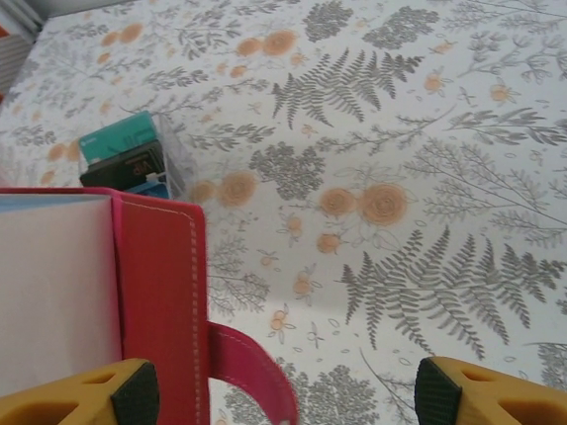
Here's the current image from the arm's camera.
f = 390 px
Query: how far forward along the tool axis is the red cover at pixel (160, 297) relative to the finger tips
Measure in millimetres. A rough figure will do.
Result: 49
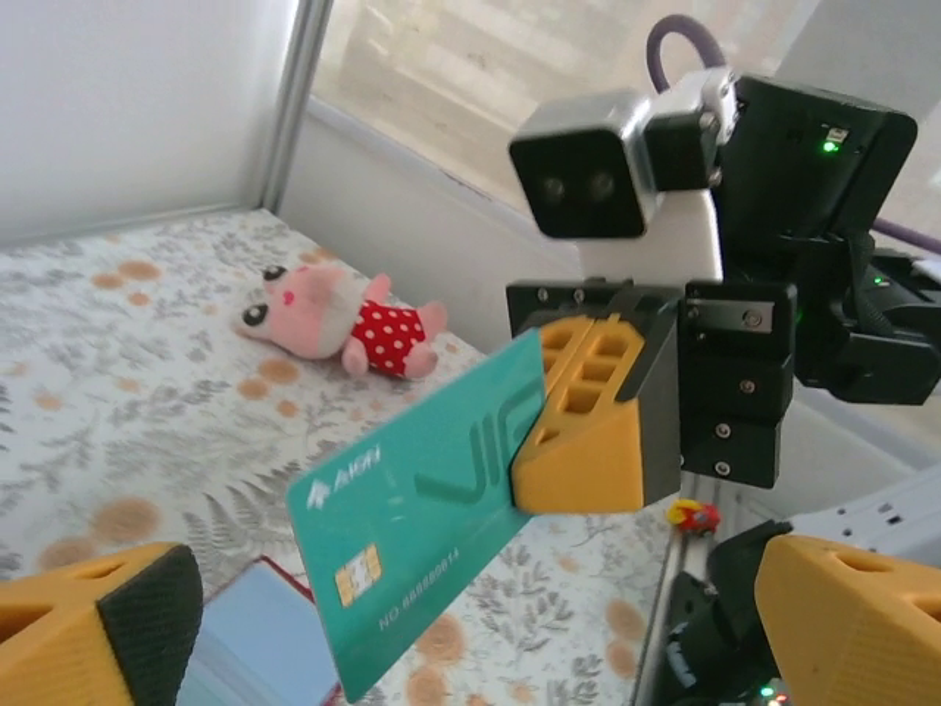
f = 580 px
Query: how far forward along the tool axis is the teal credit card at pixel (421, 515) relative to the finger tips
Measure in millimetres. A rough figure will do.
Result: 30
